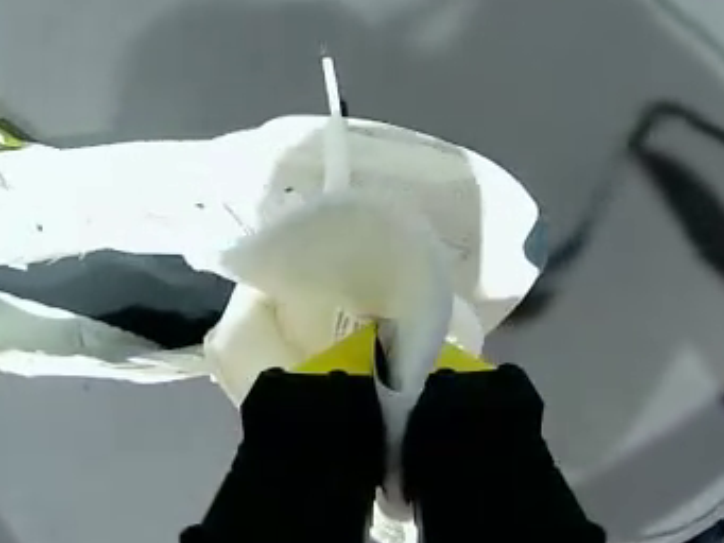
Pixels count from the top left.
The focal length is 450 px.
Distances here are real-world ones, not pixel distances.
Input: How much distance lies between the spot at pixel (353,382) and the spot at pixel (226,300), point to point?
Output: ~12.7 centimetres
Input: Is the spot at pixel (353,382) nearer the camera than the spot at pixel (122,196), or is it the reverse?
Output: the spot at pixel (353,382)
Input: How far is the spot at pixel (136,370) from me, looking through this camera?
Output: ~19.8 centimetres
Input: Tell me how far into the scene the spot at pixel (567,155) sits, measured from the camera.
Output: ~19.5 centimetres
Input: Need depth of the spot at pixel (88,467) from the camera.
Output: ~23.4 centimetres
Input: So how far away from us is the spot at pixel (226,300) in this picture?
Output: ~20.5 centimetres
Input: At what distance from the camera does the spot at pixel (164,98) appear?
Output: ~18.4 centimetres
